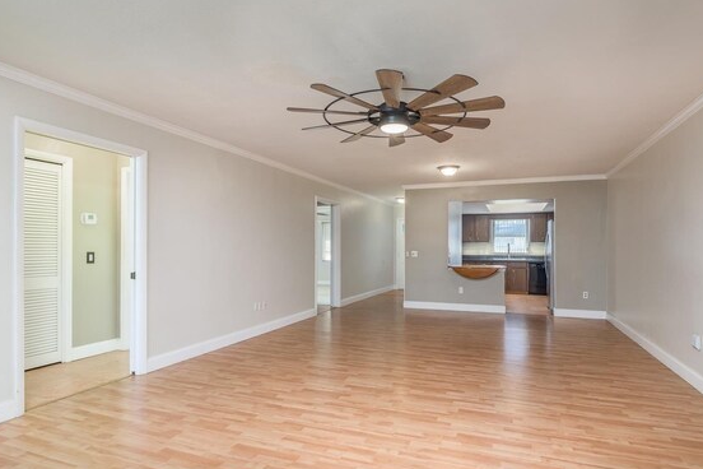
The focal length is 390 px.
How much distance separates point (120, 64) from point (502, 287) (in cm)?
659

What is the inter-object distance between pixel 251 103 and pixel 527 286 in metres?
8.86

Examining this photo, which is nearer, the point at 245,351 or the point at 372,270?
the point at 245,351

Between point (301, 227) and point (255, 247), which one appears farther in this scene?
point (301, 227)

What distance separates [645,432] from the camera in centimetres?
245

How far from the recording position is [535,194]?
6970 mm

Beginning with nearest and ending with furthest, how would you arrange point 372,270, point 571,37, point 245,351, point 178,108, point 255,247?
point 571,37, point 178,108, point 245,351, point 255,247, point 372,270

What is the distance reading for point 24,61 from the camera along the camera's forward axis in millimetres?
2793

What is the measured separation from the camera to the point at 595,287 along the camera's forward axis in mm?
6548

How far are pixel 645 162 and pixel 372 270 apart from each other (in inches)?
239

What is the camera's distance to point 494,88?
2991 millimetres

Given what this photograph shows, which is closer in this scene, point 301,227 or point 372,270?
point 301,227

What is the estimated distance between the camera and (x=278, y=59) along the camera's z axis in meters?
2.63

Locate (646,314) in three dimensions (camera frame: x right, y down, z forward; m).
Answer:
(3.52, 0.95, 4.49)

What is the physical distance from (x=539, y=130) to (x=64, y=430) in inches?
187

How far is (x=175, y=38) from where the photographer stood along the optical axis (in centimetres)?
242

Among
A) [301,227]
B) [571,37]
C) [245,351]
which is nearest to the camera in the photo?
[571,37]

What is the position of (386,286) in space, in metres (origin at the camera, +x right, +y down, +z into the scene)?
(0.95, 1.38, 10.43)

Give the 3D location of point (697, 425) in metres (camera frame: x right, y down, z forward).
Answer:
(2.38, 1.31, 2.54)

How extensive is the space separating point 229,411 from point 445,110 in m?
2.66

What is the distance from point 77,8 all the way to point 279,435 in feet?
8.77

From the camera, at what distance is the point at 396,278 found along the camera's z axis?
11.1 meters

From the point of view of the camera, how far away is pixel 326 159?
18.3 ft
